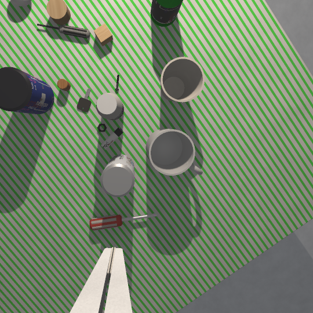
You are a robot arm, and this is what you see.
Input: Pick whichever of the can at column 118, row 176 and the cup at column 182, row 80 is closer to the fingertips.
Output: It would be the can.
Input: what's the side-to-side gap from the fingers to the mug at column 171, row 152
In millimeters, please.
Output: 85 millimeters to the right, roughly.
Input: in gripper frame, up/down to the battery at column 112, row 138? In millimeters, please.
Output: About 37 millimeters up.
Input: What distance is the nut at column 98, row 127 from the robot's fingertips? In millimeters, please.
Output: The nut at column 98, row 127 is 394 millimeters away.
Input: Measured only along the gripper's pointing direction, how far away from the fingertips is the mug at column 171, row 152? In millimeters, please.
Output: Approx. 391 millimeters.
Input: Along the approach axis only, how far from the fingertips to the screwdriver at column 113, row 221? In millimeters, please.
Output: The screwdriver at column 113, row 221 is 370 millimeters ahead.
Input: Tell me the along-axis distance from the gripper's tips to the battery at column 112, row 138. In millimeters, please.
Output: 380 millimeters or so.
